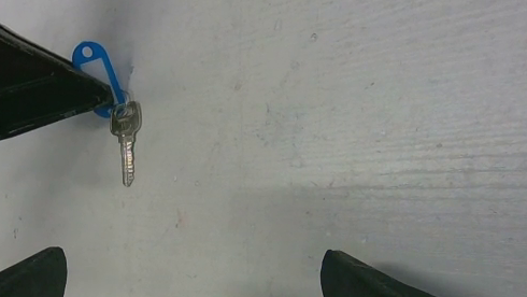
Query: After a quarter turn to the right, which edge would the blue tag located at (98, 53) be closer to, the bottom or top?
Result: top
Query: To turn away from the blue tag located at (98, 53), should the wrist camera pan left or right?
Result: right
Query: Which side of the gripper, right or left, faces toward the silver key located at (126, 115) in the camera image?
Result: left
